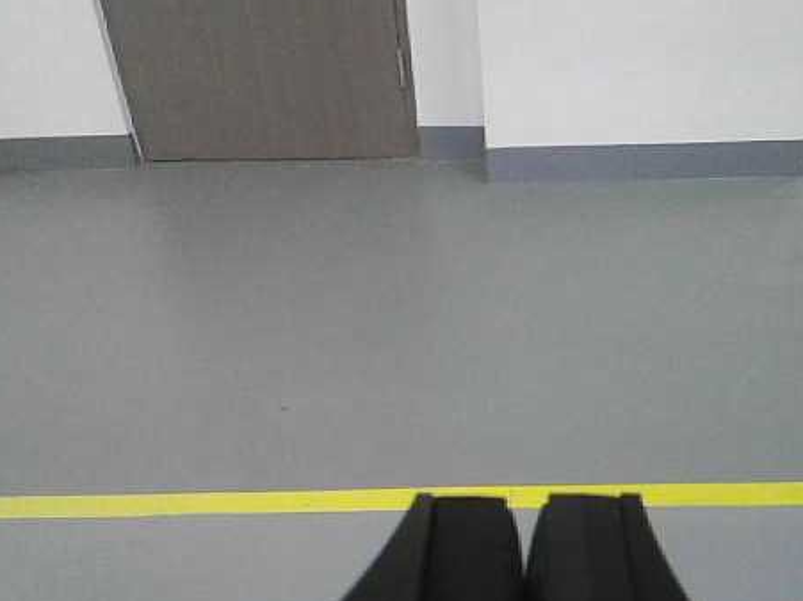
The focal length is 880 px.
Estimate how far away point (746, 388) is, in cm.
170.2
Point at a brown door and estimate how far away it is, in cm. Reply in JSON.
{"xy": [251, 50], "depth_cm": 276.3}
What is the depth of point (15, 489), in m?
1.536
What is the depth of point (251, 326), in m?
1.993
